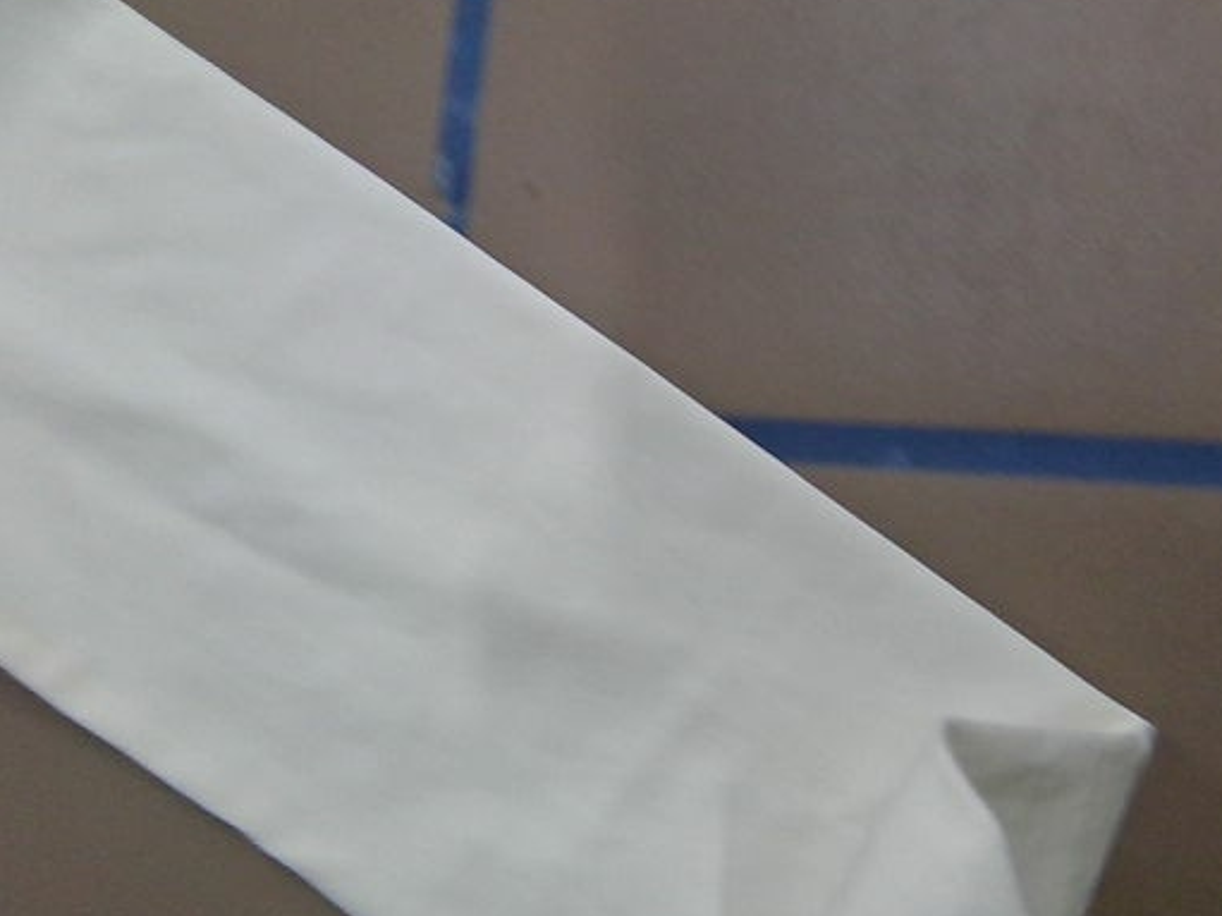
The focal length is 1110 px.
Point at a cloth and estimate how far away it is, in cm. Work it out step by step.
Pixel: (292, 496)
Edge pixels: (259, 842), (611, 347)
Span in pixels = √((611 − 259)² + (842 − 347)²) = 607 px
True span ≈ 14.0 cm
Distance = focal length × true span ÷ span in pixels = 1110 × 14.0 ÷ 607 = 25.6 cm
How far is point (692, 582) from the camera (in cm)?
24.4
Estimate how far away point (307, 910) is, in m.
0.255
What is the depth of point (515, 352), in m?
0.259
